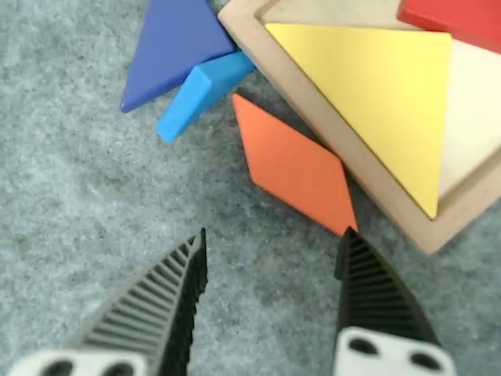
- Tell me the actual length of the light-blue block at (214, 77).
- Around 4.5 centimetres, longest side.
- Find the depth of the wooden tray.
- Around 13.6 centimetres.
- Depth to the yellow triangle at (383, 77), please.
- Roughly 13.2 centimetres from the viewpoint.
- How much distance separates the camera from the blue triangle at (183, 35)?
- The blue triangle at (183, 35) sits about 13.4 centimetres away.
